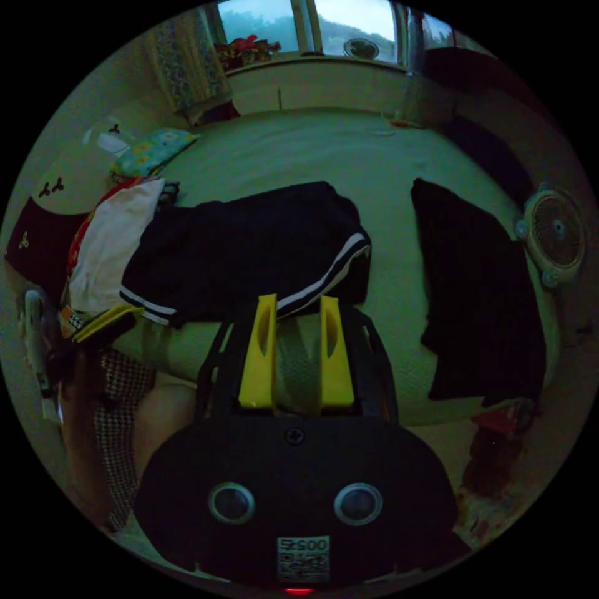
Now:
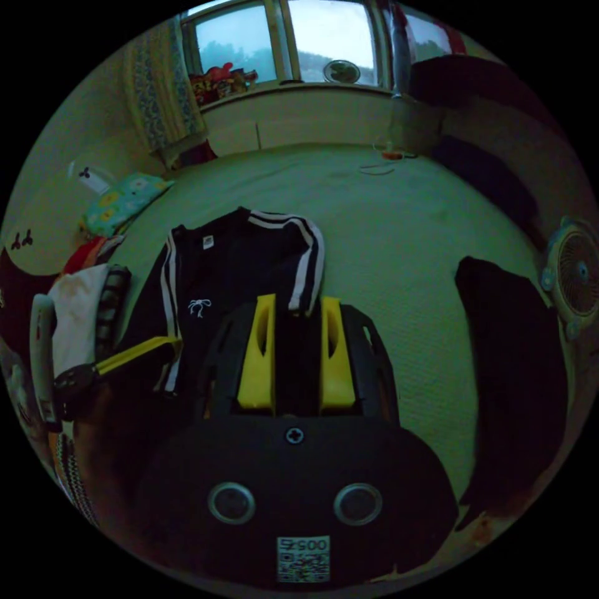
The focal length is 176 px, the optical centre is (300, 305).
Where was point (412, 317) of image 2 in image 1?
[373, 206]
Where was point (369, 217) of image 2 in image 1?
[359, 160]
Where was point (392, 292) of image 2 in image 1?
[362, 194]
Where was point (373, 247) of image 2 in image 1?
[356, 174]
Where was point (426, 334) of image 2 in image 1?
[381, 214]
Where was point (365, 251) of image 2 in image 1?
[350, 176]
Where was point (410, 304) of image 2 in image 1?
[373, 201]
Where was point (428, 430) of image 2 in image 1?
[379, 260]
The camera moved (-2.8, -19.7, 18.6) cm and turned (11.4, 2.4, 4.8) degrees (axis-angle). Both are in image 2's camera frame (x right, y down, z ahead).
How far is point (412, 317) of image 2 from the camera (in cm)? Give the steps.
Match in image 1: (373, 206)
Lens distortion: too large to triangulate
Estimated depth ≈ 24.1 cm
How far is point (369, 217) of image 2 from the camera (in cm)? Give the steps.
Match in image 1: (359, 160)
Lens distortion: too large to triangulate
Estimated depth ≈ 39.4 cm
